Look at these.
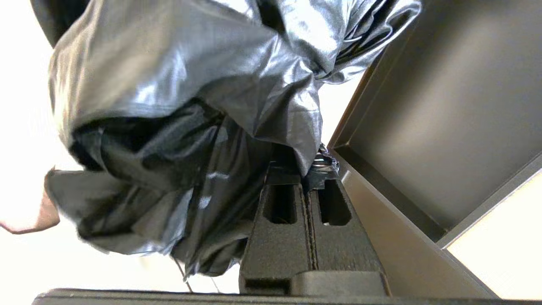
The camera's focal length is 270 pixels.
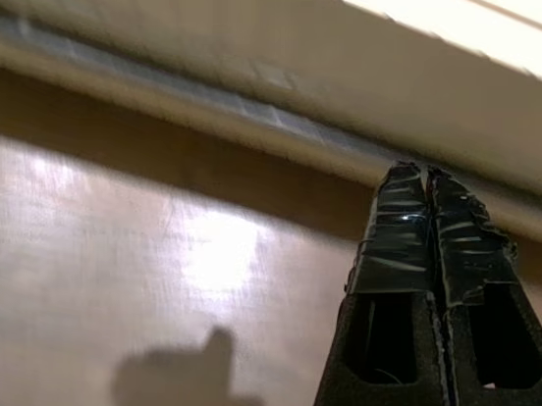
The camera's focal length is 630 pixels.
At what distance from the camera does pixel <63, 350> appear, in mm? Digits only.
631
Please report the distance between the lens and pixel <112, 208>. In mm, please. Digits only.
650
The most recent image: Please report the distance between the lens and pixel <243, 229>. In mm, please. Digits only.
657
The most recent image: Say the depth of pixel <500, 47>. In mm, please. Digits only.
266
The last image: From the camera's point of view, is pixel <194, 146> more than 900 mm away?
No
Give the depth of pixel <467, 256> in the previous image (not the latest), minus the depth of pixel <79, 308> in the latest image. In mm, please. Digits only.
-230
